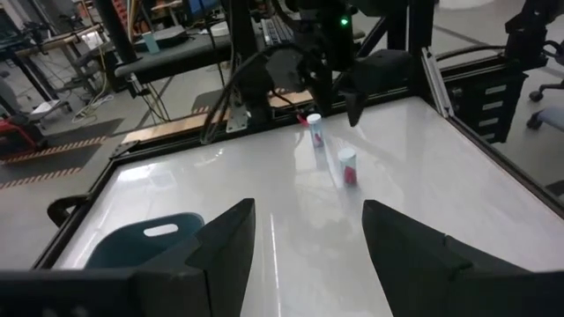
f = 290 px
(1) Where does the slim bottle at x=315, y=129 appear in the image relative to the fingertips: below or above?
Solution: Above.
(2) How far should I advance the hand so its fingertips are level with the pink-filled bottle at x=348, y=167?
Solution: 0.307m.
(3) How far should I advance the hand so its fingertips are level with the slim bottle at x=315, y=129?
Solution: 0.431m.
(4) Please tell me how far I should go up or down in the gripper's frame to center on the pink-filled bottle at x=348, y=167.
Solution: Down: 0.102m.
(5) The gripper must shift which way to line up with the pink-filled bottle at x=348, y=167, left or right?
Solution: Right.
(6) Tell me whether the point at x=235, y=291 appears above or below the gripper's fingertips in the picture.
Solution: Below.
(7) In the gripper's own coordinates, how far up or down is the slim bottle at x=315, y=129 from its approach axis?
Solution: Down: 0.072m.
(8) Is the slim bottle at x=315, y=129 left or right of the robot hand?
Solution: Right.
